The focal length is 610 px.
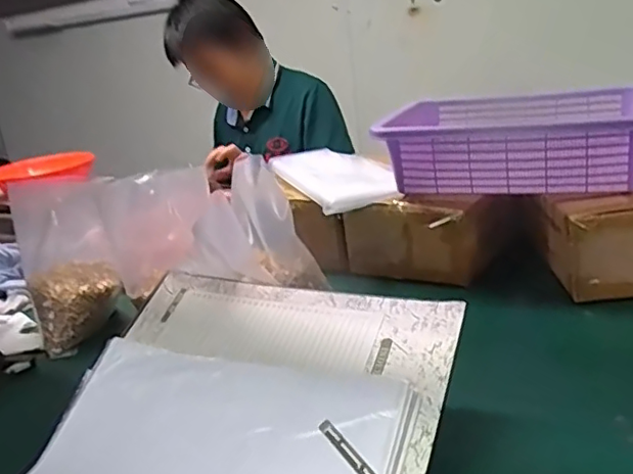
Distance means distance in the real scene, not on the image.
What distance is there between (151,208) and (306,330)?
34.0 centimetres

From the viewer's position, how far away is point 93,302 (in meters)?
0.865

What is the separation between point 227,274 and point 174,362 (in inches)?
5.60

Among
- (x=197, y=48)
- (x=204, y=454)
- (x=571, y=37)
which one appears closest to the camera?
(x=204, y=454)

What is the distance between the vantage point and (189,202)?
89.1 cm

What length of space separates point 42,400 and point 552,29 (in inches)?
66.17

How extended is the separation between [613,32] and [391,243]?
121.4 cm

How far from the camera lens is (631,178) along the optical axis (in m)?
0.757

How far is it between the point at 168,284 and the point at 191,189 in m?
0.220

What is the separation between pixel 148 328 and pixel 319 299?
0.189 metres

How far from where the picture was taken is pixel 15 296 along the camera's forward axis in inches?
41.07

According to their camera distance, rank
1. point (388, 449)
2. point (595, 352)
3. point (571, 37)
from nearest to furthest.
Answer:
point (388, 449), point (595, 352), point (571, 37)

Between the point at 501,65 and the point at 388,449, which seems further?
the point at 501,65

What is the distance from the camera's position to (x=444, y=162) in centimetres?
84.1

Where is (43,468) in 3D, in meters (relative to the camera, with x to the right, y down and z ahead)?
(-0.236, 0.201, 0.543)

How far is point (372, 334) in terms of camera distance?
59.6 centimetres

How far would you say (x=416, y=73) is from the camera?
203.5 centimetres

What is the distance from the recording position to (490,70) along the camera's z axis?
1.934 m

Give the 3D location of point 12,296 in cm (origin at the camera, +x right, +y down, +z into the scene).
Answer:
(-50.4, 10.0, 104.4)

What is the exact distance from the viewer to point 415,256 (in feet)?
2.976

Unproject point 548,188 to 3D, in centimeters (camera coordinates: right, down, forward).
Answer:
(30.6, -6.4, 80.0)

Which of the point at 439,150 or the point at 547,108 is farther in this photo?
the point at 547,108

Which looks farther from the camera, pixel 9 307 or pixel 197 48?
pixel 197 48
